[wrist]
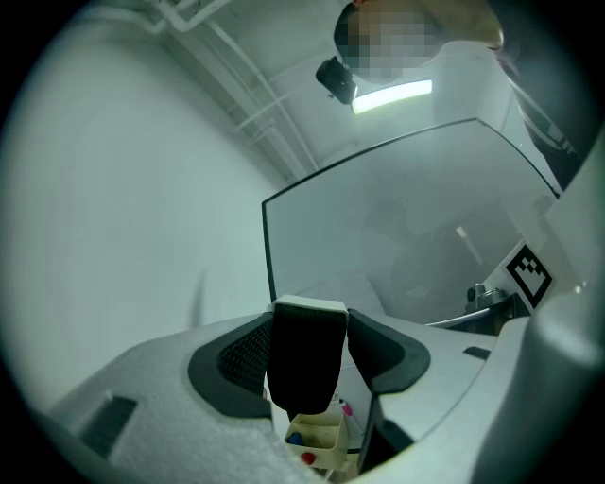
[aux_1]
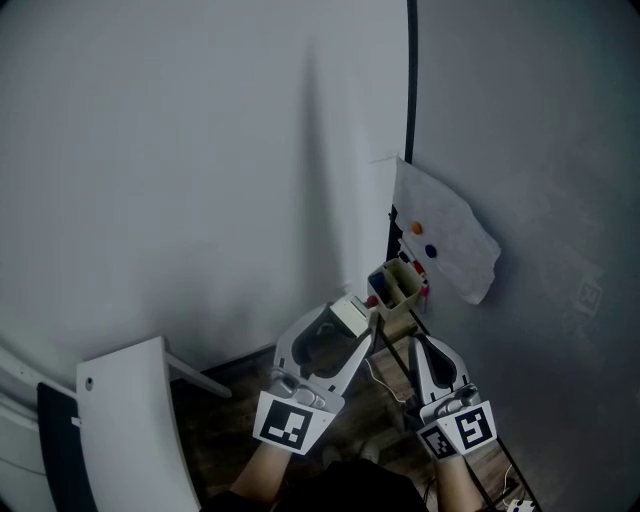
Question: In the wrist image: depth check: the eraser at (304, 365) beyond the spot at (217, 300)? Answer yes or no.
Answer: No.

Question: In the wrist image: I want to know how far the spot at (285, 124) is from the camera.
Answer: 170.7 centimetres.

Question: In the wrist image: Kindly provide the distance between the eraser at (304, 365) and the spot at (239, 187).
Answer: 123.4 centimetres.

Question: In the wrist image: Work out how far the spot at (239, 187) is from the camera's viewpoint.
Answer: 105.9 centimetres.

